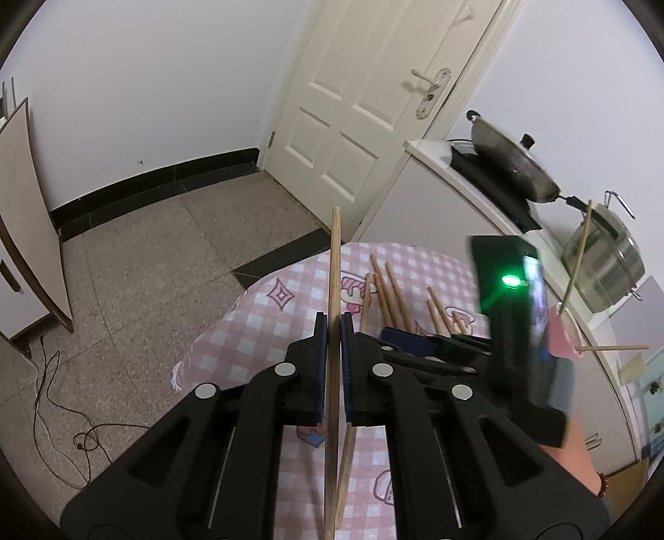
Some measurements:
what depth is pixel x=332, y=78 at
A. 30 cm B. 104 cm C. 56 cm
B. 104 cm
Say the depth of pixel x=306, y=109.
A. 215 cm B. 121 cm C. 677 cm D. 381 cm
B. 121 cm
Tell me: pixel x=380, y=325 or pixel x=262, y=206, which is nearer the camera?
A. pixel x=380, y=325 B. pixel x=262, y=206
A. pixel x=380, y=325
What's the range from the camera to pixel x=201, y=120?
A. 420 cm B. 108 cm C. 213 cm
B. 108 cm
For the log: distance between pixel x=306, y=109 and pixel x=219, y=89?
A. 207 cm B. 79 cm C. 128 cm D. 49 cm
D. 49 cm
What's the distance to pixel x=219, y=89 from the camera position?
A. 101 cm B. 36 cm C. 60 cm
A. 101 cm
